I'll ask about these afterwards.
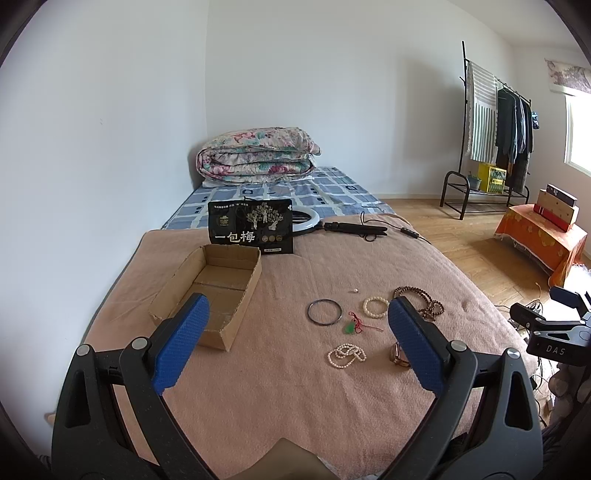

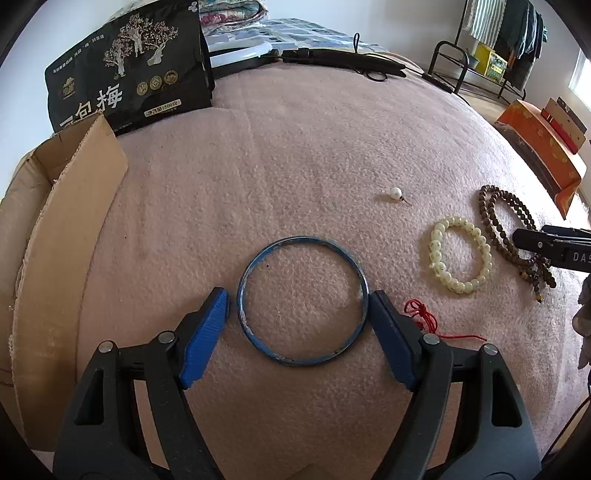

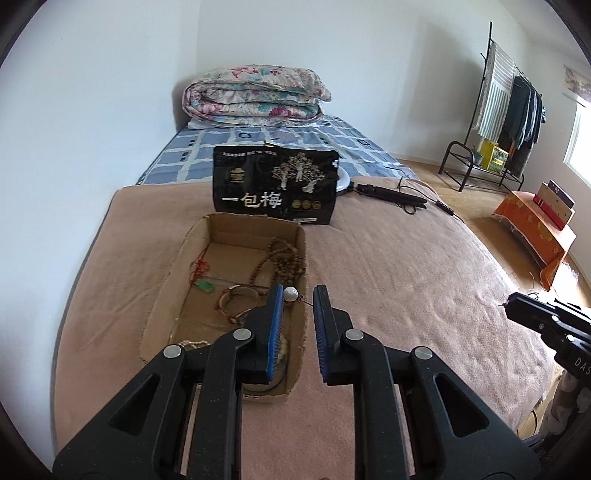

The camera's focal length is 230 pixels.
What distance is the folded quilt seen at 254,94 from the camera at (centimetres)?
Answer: 95
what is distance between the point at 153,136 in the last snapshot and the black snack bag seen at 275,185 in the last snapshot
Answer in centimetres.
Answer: 63
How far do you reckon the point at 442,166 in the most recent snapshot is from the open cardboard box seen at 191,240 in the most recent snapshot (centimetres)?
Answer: 221
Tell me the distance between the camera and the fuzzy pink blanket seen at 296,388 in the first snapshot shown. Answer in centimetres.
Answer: 29
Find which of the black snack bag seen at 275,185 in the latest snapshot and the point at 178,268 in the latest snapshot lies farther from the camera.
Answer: black snack bag seen at 275,185 in the latest snapshot
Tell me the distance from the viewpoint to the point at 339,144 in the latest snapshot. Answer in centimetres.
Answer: 96
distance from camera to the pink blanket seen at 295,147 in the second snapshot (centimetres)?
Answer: 17
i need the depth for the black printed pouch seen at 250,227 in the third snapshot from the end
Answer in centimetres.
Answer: 62
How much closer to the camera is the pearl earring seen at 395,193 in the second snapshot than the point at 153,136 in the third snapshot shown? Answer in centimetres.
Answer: 53
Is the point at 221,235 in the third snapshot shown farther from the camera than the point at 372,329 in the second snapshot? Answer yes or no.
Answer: yes
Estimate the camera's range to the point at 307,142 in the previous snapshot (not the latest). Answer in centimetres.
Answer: 18
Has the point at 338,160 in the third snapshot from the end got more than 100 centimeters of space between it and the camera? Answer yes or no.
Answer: yes
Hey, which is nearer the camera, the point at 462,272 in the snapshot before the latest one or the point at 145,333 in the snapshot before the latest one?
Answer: point at 145,333 in the snapshot before the latest one
